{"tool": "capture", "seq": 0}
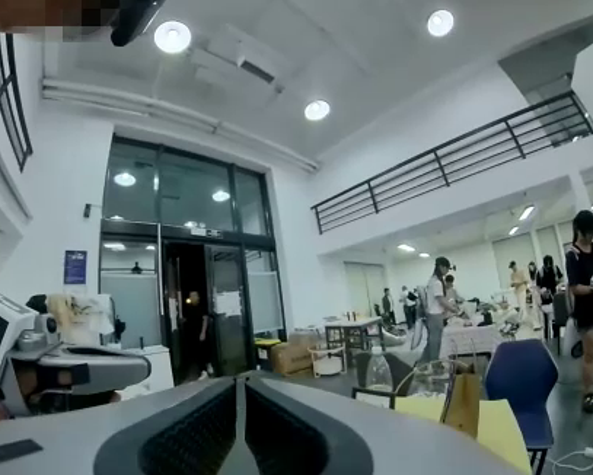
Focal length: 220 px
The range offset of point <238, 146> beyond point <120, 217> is 1.9m.
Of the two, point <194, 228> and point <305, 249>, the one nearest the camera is point <194, 228>.
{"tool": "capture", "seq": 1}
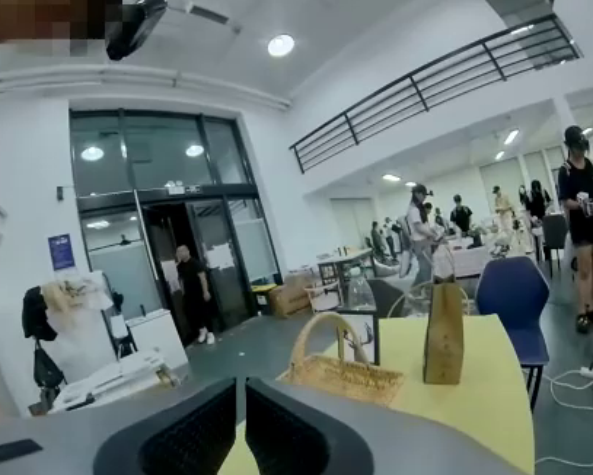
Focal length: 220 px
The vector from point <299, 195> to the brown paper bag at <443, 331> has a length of 4.9m.
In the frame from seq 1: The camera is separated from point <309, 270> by 4.2m.
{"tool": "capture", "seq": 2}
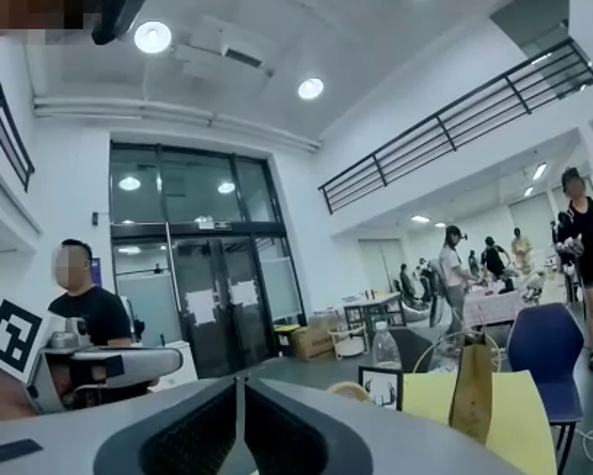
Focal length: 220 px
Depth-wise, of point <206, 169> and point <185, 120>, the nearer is point <185, 120>.
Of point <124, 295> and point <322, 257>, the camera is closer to point <124, 295>.
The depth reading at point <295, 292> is 4.5m.
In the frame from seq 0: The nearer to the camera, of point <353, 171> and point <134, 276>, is point <134, 276>.
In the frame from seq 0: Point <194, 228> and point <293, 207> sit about 2.5m from each other.
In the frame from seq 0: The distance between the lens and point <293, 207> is 5.3m.
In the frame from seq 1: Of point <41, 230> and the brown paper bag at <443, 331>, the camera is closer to the brown paper bag at <443, 331>.
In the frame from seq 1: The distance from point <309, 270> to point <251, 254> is 1.2m.
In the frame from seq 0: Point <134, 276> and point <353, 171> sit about 5.0m from each other.
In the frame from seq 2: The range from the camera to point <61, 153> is 2.1m.
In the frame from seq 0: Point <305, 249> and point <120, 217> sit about 3.8m from each other.
